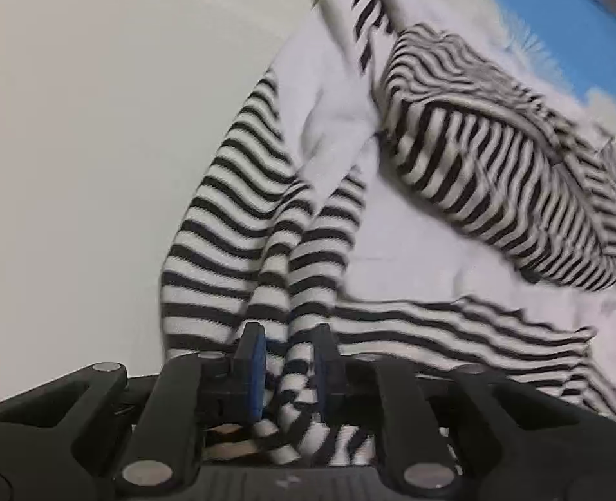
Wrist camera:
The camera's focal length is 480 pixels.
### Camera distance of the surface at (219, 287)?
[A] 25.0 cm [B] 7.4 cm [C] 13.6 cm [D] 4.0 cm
[A] 25.0 cm

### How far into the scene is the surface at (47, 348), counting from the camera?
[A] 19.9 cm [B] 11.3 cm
[A] 19.9 cm

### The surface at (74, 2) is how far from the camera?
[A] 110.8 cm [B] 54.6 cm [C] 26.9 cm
[C] 26.9 cm

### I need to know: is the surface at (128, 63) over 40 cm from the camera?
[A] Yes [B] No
[B] No

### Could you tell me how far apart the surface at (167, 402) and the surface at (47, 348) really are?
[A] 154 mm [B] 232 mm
[A] 154 mm

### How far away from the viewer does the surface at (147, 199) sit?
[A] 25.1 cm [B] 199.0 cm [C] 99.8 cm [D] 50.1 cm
[A] 25.1 cm

